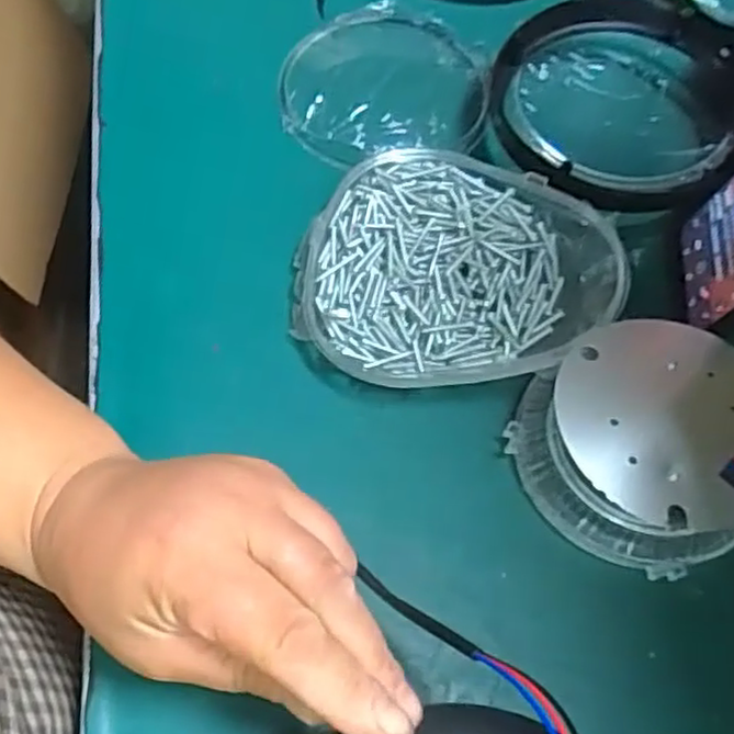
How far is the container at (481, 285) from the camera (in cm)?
37.9
